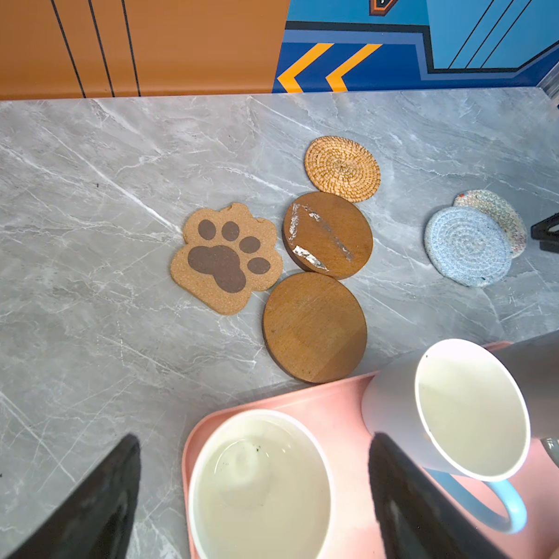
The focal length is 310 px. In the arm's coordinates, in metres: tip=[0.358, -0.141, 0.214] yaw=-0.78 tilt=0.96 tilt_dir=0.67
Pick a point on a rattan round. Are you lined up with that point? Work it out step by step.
Rattan round: at (344, 168)
Spot straight below the gripper: (214, 452)
Error right in the picture ≈ 0.158 m
Error up in the picture ≈ 0.314 m
Picture right, in the arm's axes = (cos(yaw), sin(yaw)) = (cos(-0.78), sin(-0.78)) = (0.711, -0.703)
Picture up, in the arm's axes = (-sin(yaw), cos(yaw)) = (0.703, 0.711)
Move = error right · picture right + error up · picture up = 0.158 · (0.711, -0.703) + 0.314 · (0.703, 0.711) = (0.333, 0.112) m
Goal = tip + move = (0.358, -0.141) + (0.333, 0.112) = (0.691, -0.029) m
Distance to move = √(0.333² + 0.112²) = 0.351 m
Lined up (within 0.02 m)? 0.351 ≥ 0.02, so no
